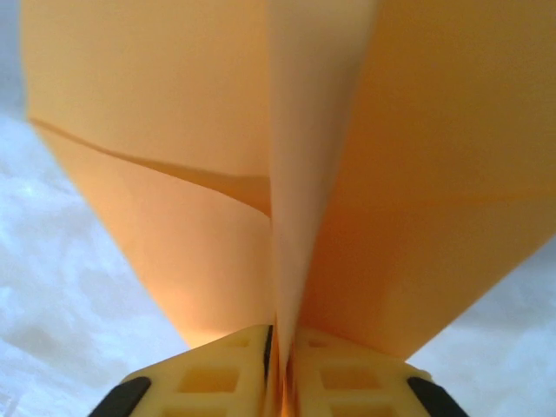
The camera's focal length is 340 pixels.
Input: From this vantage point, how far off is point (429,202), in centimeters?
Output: 8
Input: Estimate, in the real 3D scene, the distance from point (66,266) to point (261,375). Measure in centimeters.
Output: 9
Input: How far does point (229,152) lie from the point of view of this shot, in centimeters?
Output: 8
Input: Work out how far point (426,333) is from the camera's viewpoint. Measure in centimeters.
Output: 9
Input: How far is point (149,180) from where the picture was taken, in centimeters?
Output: 9
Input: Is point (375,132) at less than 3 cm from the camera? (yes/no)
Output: No
